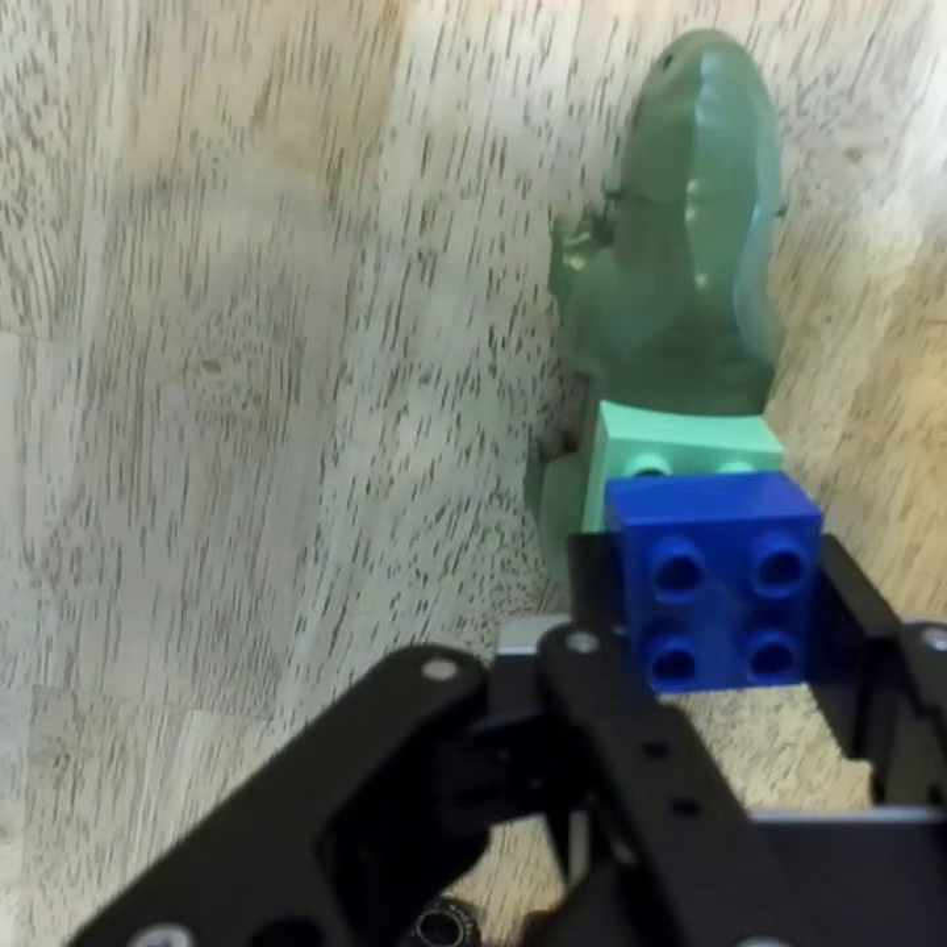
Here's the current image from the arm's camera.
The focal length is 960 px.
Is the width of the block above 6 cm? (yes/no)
no
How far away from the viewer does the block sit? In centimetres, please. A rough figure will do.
15 cm
